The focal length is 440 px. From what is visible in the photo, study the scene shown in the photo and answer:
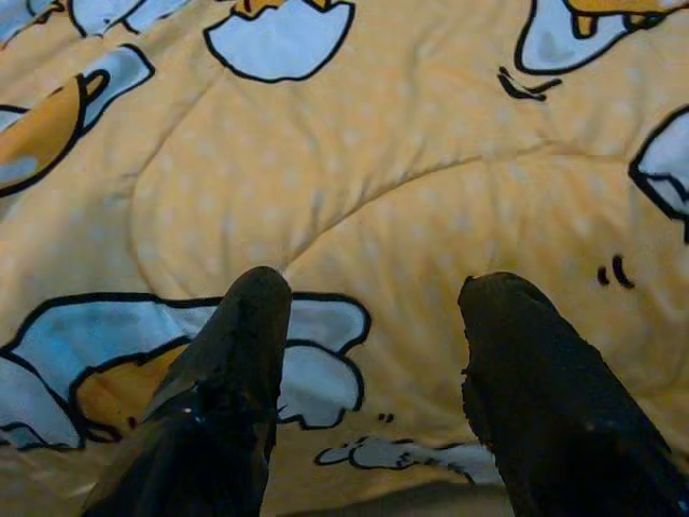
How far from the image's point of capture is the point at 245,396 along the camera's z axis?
66 millimetres

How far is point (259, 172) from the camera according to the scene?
28.9 centimetres

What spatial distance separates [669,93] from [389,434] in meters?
0.313

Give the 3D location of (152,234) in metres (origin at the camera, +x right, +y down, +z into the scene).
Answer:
(-0.126, -0.014, 0.286)

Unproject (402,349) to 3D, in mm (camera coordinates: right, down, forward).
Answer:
(38, 62, 284)

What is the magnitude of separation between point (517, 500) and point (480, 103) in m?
0.262

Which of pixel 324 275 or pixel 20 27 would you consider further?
pixel 20 27

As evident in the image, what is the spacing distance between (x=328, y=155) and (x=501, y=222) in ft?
0.382

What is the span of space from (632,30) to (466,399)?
12.51 inches

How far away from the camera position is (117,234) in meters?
0.289

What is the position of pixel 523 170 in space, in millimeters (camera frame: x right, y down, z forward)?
(109, -51, 263)

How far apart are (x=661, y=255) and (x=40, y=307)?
0.389 m

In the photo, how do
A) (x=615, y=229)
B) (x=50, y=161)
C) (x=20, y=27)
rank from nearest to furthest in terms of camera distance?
(x=615, y=229)
(x=50, y=161)
(x=20, y=27)

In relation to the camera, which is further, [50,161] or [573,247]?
[50,161]

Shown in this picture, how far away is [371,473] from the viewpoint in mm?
470

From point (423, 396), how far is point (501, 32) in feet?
0.889

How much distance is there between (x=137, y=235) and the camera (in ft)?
0.945

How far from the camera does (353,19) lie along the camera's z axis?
0.367 metres

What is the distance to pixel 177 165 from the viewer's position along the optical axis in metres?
0.305

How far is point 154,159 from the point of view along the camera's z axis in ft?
1.017

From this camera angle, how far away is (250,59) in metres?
0.358

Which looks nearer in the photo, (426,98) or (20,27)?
(426,98)

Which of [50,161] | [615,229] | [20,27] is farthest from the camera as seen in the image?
[20,27]
